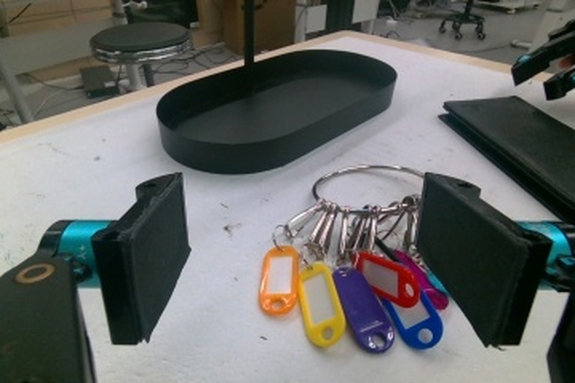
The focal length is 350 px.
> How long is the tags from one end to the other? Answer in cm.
4.8 cm.
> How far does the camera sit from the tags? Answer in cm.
Close to 19.3 cm.
